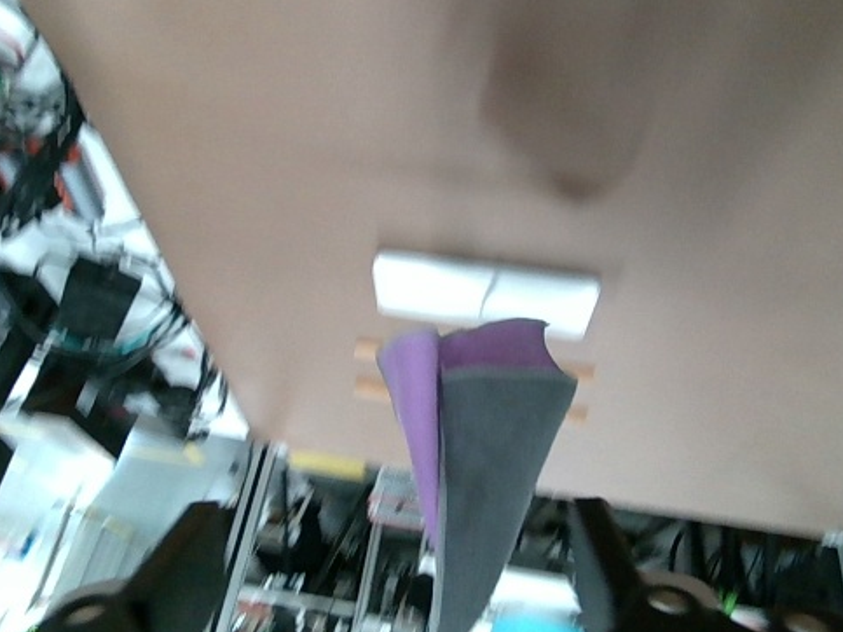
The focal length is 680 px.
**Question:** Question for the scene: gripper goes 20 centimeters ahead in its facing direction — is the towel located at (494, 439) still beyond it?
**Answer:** no

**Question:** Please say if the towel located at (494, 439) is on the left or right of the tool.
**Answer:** right

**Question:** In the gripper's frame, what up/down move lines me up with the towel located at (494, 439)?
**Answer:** down: 3.0 centimeters

